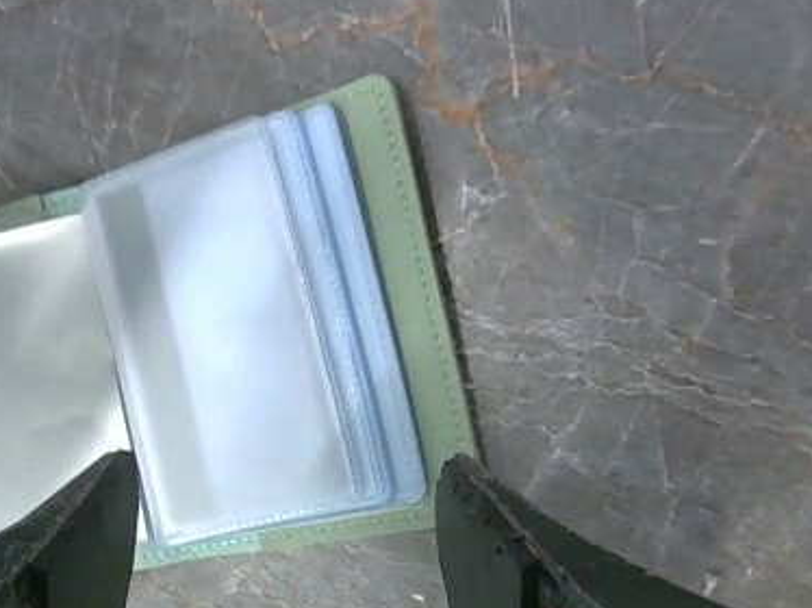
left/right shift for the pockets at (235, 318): Left by 1.2 centimetres
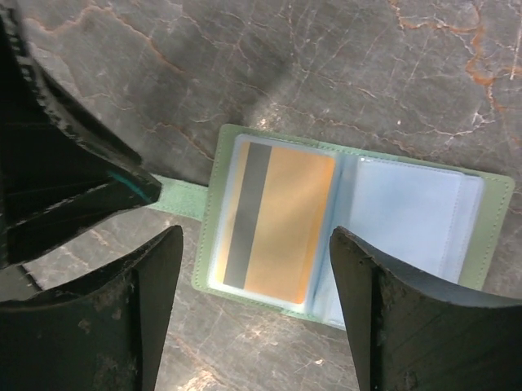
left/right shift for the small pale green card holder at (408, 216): Right by 8.1 centimetres
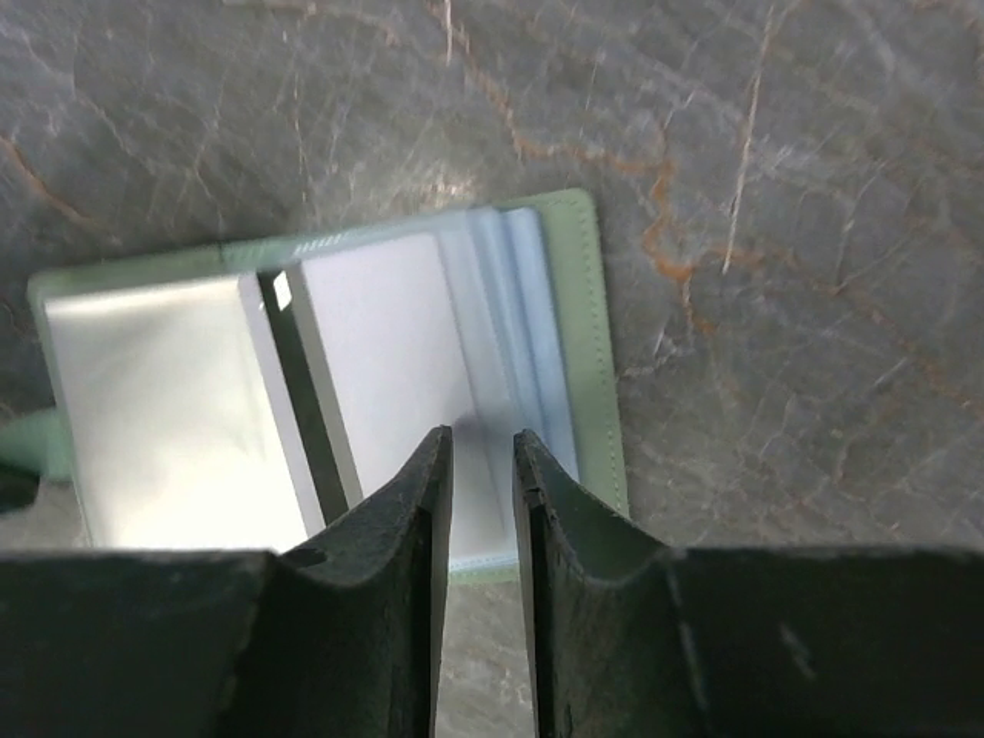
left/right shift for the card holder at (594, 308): Right by 3.0 centimetres
